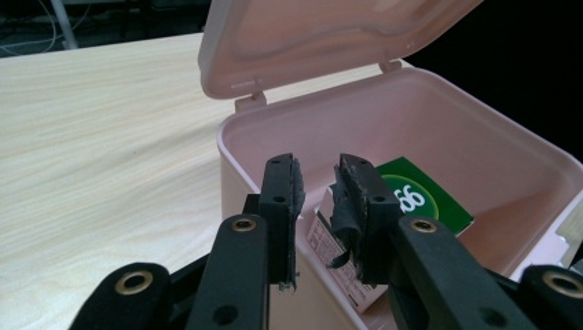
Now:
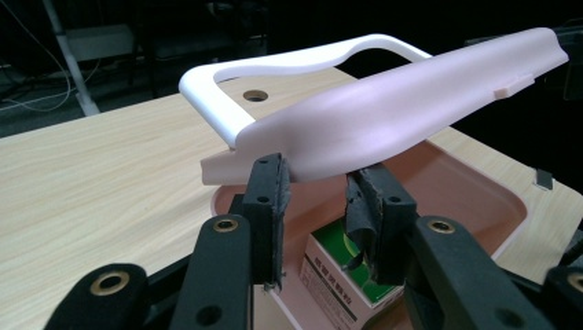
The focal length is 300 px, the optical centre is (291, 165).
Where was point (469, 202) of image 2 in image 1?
[510, 167]
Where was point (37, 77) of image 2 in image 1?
[19, 19]
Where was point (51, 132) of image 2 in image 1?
[26, 62]
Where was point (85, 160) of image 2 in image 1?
[66, 95]
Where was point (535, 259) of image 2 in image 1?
hidden
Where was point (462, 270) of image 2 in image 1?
on the gripper
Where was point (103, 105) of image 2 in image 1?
hidden
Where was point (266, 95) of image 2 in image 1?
hidden
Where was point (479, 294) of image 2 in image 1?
on the gripper
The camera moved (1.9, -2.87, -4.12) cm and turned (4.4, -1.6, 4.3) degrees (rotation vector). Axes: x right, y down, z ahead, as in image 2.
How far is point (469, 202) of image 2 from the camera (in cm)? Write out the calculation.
Same point in image 1: (510, 167)
Lens distortion: small
Corrected for the turn = (510, 167) rotated by (-4.4, 1.6, -4.3) degrees = (524, 173)
Parallax in x = 524 - 469 = 55 px
Pixels from centre = 524 - 291 = 233 px
Depth = (focal length × move right - pixels from centre × move ahead) / parallax = (300 × 1.9 - 233 × (-4.12)) / 55 = (570 - (-959.96)) / 55 = 1529.96 / 55 = 27.8 cm
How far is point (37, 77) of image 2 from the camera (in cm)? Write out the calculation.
Same point in image 1: (19, 19)
Lens distortion: small
Corrected for the turn = (19, 19) rotated by (-4.4, 1.6, -4.3) degrees = (33, 69)
Parallax in y = 69 - 77 = -8 px, too small to triangulate
Depth ≈ 161.4 cm
